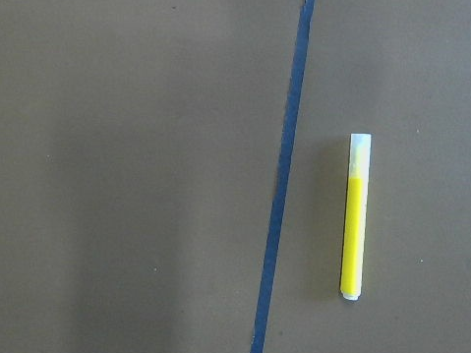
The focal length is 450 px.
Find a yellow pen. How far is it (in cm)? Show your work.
Position in the image: (361, 142)
Edges: (350, 299), (361, 134)
Apparent span = sqrt((361 - 350)^2 + (299 - 134)^2) = 165 px
Real span ≈ 13.2 cm
Distance = focal length * real span / apparent span = 450 * 13.2 / 165 = 36.0 cm
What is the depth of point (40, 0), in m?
0.383
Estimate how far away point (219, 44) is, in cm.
37.6
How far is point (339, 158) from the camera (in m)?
0.372
